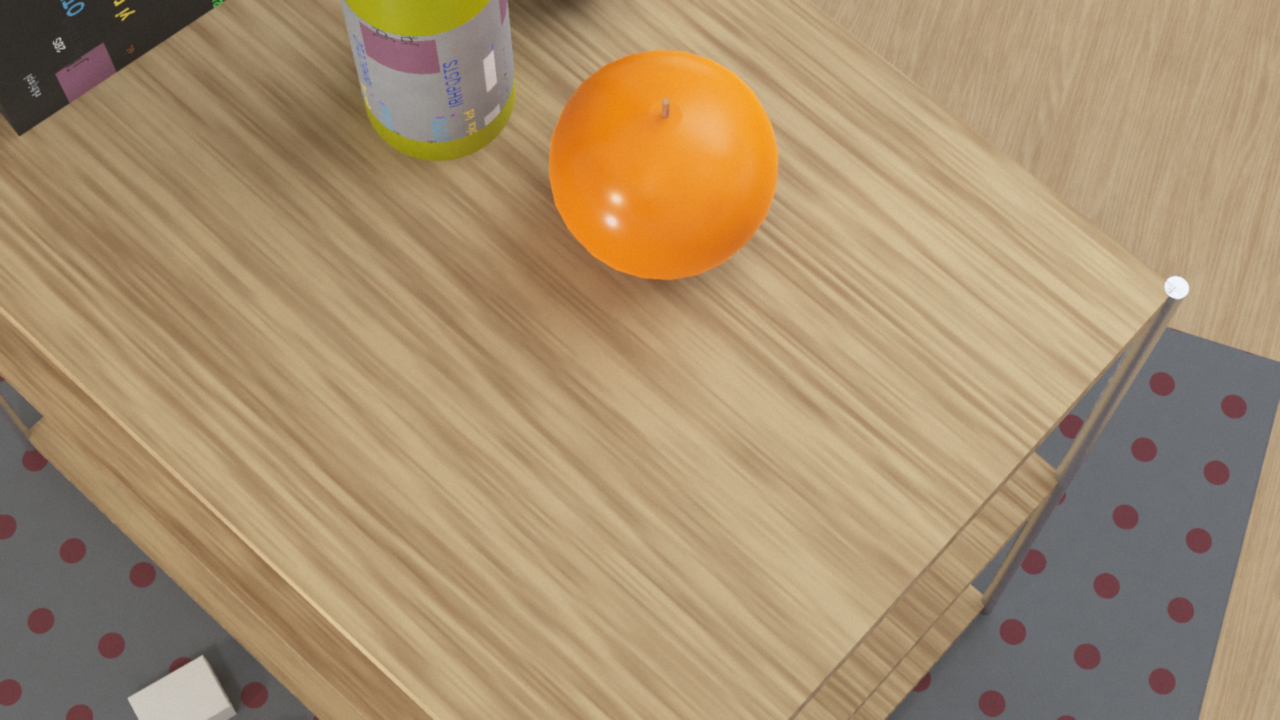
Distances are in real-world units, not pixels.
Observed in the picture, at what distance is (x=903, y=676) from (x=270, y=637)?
342mm

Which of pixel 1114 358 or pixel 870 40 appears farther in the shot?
pixel 870 40

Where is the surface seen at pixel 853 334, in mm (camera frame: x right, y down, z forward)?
(76, -9, 782)

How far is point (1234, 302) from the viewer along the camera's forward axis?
202.7 cm

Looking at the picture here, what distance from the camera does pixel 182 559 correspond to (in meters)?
1.199

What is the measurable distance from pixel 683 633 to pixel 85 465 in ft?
1.891

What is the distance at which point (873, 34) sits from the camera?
212.7cm

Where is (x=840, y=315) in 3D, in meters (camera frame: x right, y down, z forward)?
(0.072, -0.016, 0.785)

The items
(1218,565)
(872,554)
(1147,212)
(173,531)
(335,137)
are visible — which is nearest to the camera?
(872,554)

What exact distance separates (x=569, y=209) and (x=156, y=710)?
20.90 inches

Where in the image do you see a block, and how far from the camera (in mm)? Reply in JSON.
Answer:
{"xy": [184, 696], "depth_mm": 1165}

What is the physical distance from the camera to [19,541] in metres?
1.218

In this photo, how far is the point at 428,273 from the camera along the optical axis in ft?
2.590

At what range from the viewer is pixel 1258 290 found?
6.664ft

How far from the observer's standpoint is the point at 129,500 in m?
1.211

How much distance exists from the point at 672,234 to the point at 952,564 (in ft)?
0.998

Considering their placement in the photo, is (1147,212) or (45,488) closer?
(45,488)

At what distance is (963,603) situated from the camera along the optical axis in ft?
3.913
